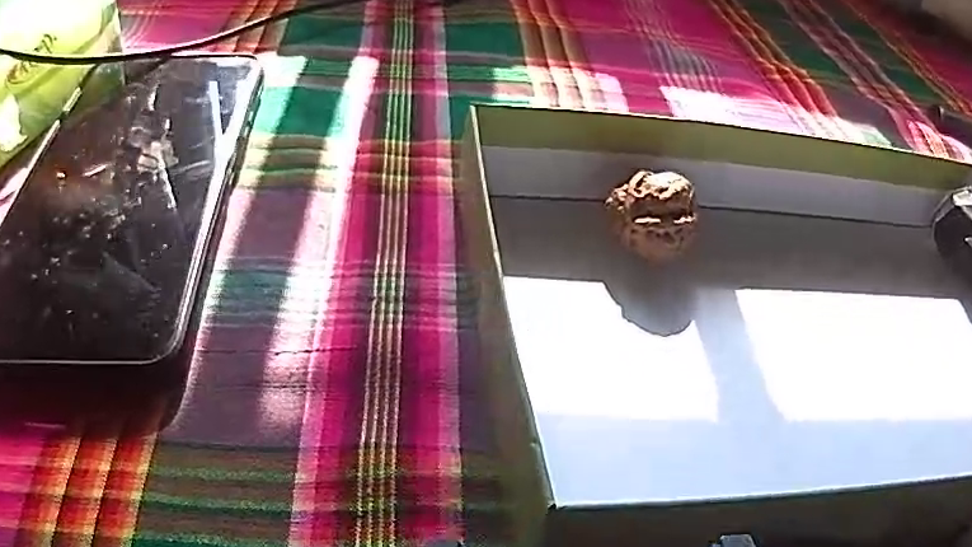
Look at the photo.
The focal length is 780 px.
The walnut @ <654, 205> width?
around 2.6 cm
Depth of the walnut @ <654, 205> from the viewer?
around 23.5 cm
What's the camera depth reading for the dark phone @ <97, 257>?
around 19.2 cm
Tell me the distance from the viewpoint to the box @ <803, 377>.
around 22.9 cm
